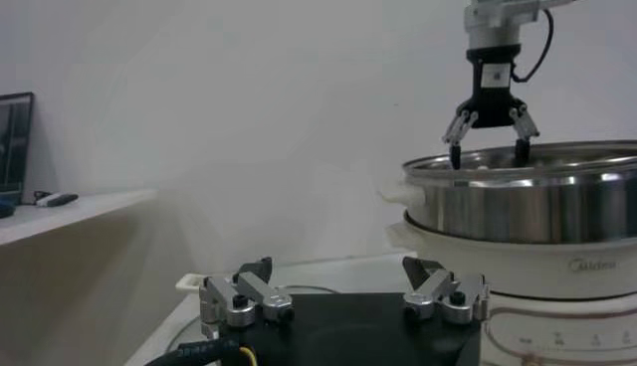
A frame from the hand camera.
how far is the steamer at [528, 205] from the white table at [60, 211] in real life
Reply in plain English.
A string stretched from the white table at [60, 211] to the steamer at [528, 205] would measure 60.0 cm.
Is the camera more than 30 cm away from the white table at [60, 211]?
yes
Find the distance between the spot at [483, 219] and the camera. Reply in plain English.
The photo places the spot at [483, 219] at a depth of 32.2 cm.
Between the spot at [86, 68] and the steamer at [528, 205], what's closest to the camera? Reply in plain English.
Between the spot at [86, 68] and the steamer at [528, 205], the lens is nearest to the steamer at [528, 205].
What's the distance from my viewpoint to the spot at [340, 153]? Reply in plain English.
In this image, the depth of the spot at [340, 153] is roughly 69.7 cm.
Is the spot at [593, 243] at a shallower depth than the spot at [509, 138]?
yes
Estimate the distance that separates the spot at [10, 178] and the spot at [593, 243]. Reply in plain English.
From the spot at [10, 178] to the spot at [593, 243] it is 94.1 cm.
